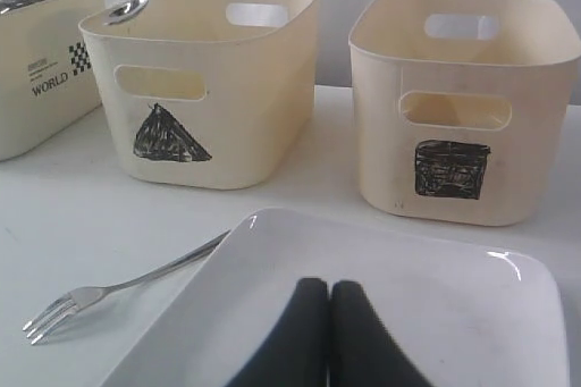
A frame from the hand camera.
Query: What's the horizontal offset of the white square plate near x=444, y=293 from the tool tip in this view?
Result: About 0.081 meters right.
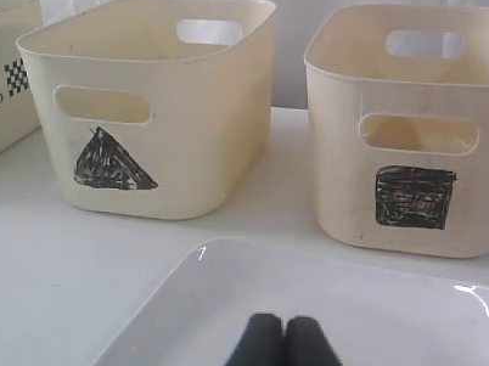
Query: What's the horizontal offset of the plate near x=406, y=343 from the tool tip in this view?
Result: About 0.079 meters right.
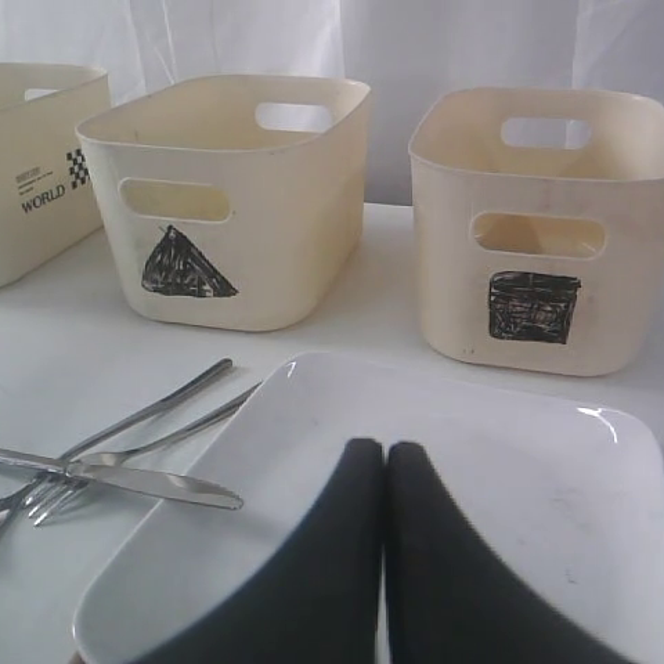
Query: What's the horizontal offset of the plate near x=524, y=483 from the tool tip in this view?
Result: About 0.078 meters right.
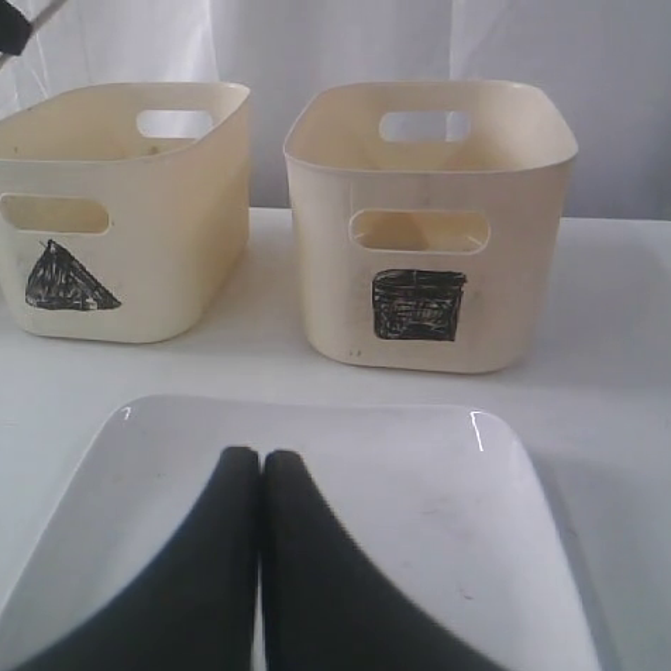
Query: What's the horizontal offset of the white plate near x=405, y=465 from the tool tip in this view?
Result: About 0.081 meters right.
